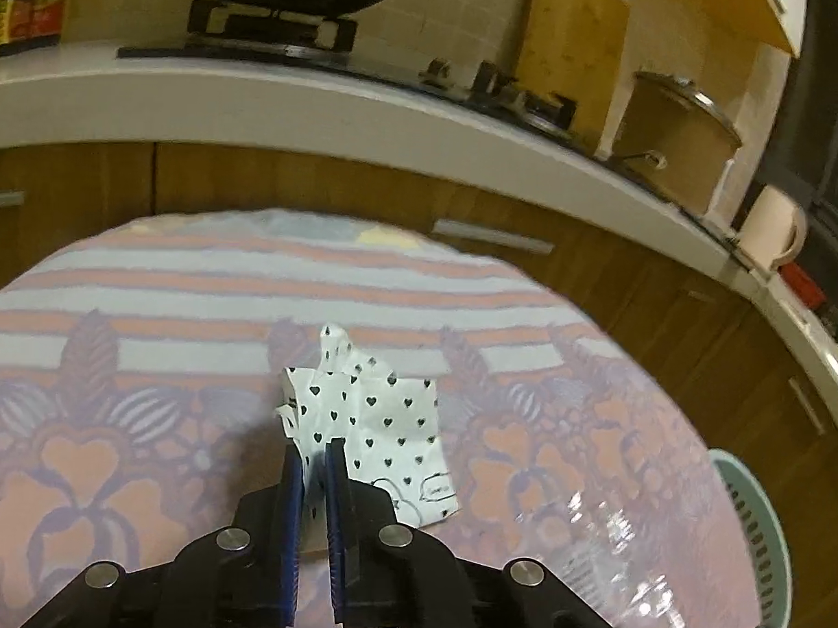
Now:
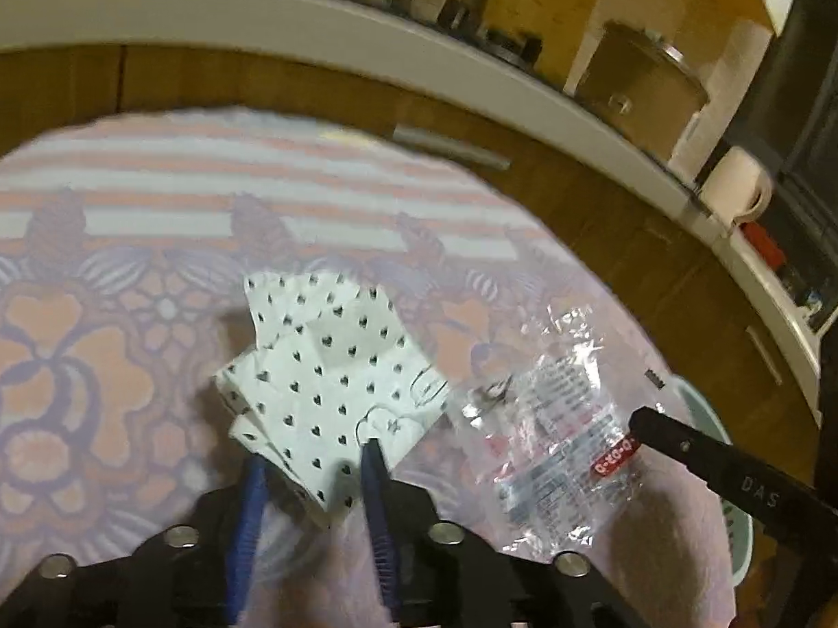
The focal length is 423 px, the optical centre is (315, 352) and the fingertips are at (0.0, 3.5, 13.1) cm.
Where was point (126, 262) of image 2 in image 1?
[161, 406]
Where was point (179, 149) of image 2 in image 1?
[214, 266]
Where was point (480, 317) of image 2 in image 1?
[521, 442]
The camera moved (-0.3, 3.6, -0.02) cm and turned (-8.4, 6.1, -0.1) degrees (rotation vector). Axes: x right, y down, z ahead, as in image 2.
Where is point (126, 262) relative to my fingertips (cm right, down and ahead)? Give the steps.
Match in image 1: (161, 406)
Lens distortion: too large to triangulate
Depth ~ 16.3 cm
Right of the camera ~ -8.0 cm
Down from the camera ~ -3.8 cm
Offset = (right, down, depth) - fingertips = (-8.0, -3.8, 16.3) - (0.0, 3.5, 13.1) = (-8.0, -7.3, 3.2) cm
Between the fingers? no
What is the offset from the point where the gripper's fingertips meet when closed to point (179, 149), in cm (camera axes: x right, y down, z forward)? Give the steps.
Match in image 1: (214, 266)
Lens distortion: too large to triangulate
Depth ~ 22.2 cm
Right of the camera ~ -8.2 cm
Down from the camera ~ -12.1 cm
Offset = (right, down, depth) - fingertips = (-8.2, -12.1, 22.2) - (0.0, 3.5, 13.1) = (-8.2, -15.6, 9.1) cm
Between the fingers? no
